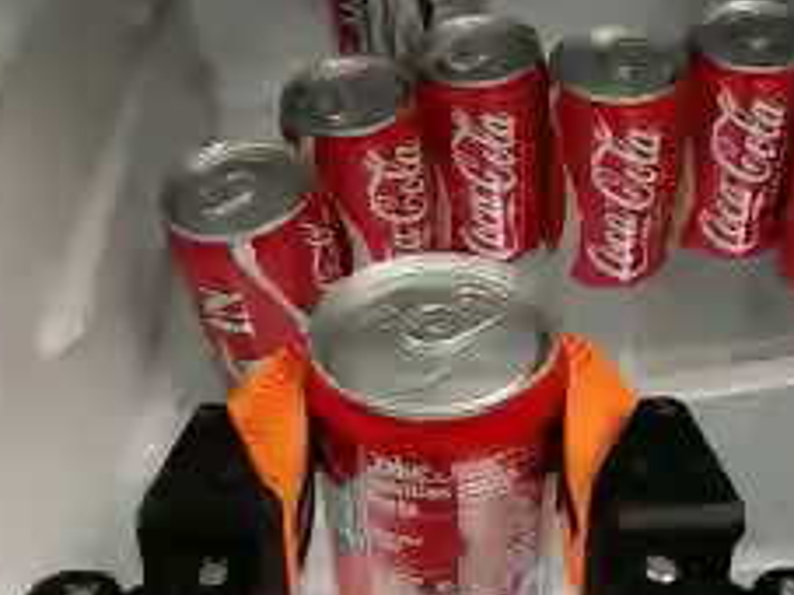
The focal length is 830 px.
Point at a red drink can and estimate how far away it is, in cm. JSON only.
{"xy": [750, 50], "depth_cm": 32.9}
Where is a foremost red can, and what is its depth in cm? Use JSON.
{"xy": [438, 369], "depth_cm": 15.8}
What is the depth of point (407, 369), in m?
0.16
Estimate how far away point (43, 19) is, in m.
0.30
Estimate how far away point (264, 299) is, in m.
0.29
